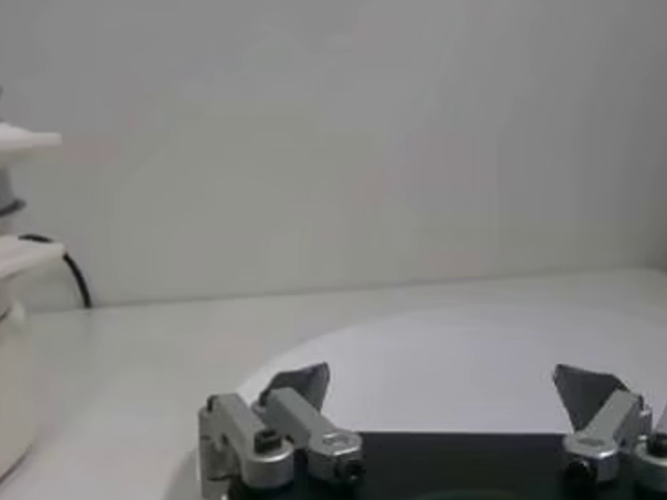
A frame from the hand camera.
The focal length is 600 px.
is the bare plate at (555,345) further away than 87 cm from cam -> no
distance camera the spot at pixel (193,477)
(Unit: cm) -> 34.5
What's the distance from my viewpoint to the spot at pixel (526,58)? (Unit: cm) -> 61.2
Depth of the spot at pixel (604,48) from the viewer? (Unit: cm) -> 60.4
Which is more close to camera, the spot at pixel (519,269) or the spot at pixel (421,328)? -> spot at pixel (421,328)
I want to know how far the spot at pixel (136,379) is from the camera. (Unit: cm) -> 49.2
